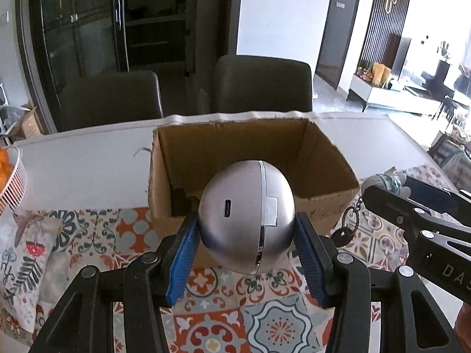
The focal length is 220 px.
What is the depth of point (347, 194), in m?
0.224
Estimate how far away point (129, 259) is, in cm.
27.7
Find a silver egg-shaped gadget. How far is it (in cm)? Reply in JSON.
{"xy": [245, 212], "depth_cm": 10.1}
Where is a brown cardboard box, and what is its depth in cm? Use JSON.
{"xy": [188, 153], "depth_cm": 31.2}
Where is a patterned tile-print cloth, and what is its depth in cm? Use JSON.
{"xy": [232, 323], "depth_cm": 23.1}
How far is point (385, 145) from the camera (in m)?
0.578
